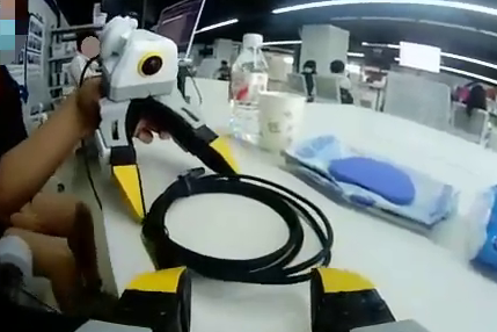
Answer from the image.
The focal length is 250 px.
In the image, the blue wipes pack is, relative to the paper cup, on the right.
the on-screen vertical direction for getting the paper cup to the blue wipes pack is down
